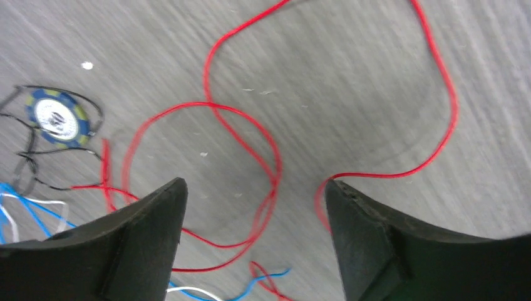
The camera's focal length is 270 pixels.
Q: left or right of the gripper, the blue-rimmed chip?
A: I'd say left.
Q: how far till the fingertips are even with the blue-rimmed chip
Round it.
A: Around 0.04 m to go.
